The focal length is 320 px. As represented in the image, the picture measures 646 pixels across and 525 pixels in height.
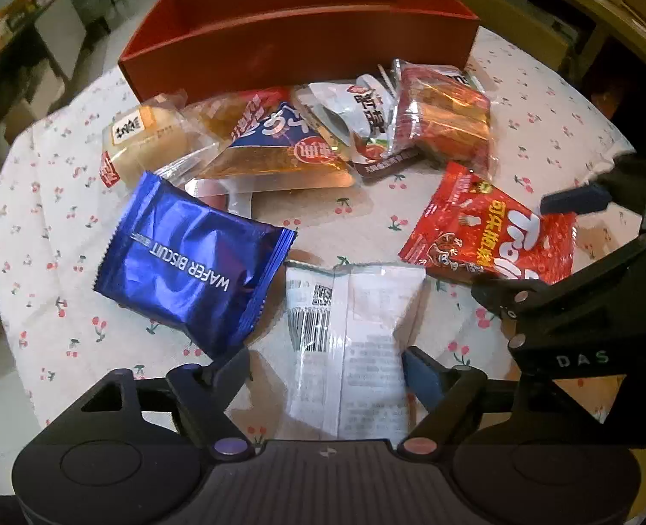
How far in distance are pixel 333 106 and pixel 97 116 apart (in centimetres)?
24.9

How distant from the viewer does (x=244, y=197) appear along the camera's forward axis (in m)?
0.186

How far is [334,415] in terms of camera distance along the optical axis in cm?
12.3

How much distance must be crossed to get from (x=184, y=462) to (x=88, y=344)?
164 millimetres

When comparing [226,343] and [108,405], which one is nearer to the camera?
[108,405]

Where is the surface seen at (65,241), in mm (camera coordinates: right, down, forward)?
(-200, -19, 190)

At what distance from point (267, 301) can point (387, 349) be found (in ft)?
0.228

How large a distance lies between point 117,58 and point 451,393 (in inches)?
54.00

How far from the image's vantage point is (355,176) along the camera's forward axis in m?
0.199

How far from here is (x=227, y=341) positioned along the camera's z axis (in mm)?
152

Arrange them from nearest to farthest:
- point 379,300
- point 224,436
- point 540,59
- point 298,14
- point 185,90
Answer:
point 224,436 < point 379,300 < point 298,14 < point 185,90 < point 540,59

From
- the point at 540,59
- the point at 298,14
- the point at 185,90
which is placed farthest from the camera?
the point at 540,59

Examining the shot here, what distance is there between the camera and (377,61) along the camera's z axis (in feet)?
0.734

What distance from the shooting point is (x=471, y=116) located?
0.585ft

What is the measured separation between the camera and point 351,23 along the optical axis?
18.6 cm

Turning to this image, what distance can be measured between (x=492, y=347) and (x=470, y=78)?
22.0 cm

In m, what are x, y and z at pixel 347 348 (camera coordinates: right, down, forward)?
(0.011, 0.037, 0.135)

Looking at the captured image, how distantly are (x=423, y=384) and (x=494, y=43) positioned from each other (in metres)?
0.394

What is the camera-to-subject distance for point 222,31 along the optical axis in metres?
0.175

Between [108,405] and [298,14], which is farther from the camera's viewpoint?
[298,14]

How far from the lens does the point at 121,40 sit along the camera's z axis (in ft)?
2.994

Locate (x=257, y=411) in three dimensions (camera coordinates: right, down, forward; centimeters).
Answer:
(-3.4, 7.5, 14.7)
